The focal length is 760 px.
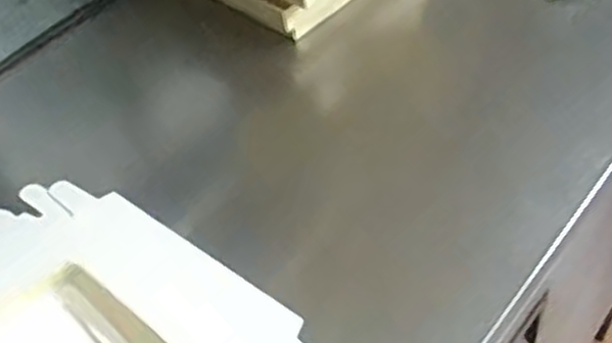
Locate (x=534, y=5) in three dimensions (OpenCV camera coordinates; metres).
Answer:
(0.241, -0.174, 0.784)

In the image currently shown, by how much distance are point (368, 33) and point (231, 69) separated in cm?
17.0

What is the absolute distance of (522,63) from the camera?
0.80 meters

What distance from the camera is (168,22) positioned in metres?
0.86

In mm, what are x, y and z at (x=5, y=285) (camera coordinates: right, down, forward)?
(-221, 84, 579)

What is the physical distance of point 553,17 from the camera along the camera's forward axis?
0.77 m

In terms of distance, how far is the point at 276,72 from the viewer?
85.9 centimetres

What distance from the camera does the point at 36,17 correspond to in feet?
2.57

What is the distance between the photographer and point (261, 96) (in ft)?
2.89

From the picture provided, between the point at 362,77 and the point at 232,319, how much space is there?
41.4cm

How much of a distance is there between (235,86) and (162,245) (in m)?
0.33

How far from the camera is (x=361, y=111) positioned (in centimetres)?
87.2

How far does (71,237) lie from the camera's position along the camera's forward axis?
1.982 ft

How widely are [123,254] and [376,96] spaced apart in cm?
40.1

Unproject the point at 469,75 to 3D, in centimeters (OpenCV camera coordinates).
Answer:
(18.4, -10.8, 83.7)

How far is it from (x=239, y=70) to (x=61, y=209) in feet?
1.02

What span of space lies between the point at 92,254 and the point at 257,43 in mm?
342

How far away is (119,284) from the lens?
1.872ft
